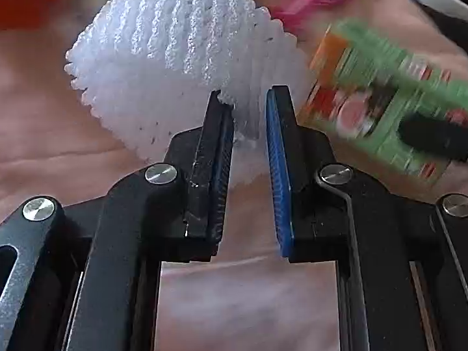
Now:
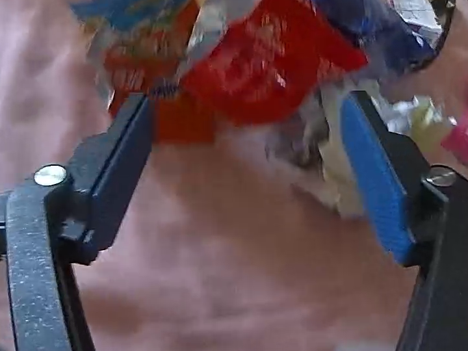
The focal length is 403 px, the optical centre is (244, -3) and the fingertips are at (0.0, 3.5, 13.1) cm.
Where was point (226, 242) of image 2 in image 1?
[47, 99]
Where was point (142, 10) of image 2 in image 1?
out of view
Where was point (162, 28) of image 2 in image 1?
out of view
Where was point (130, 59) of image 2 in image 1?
out of view
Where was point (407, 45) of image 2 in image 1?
out of view
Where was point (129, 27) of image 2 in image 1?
out of view
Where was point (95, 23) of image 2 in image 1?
out of view
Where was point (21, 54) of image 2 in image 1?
out of view
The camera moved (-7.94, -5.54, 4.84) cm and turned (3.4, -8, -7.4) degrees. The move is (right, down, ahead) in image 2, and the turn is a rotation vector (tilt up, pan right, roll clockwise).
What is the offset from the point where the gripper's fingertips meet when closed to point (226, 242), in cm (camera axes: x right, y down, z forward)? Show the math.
Same point in image 1: (47, 99)
Lens distortion: too large to triangulate
Depth ≈ 15.5 cm
Right of the camera ≈ -0.8 cm
Down from the camera ≈ 10.9 cm
Offset = (right, down, depth) − fingertips = (-0.8, 10.9, 15.5) − (0.0, 3.5, 13.1) = (-0.8, 7.4, 2.4) cm
Between the fingers? no
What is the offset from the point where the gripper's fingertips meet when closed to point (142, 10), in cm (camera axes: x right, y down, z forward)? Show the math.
Same point in image 1: out of view, so can't triangulate
Depth ≈ 19.4 cm
Right of the camera = (x − centre x) × depth ÷ focal length = (142 − 244) × 19.4 ÷ 403 = -4.9 cm
Down from the camera = (y − centre y) × depth ÷ focal length = (10 − (-3)) × 19.4 ÷ 403 = 0.6 cm
Offset = (right, down, depth) − fingertips = (-4.9, 0.6, 19.4) − (0.0, 3.5, 13.1) = (-4.9, -2.9, 6.3) cm
Between the fingers? no
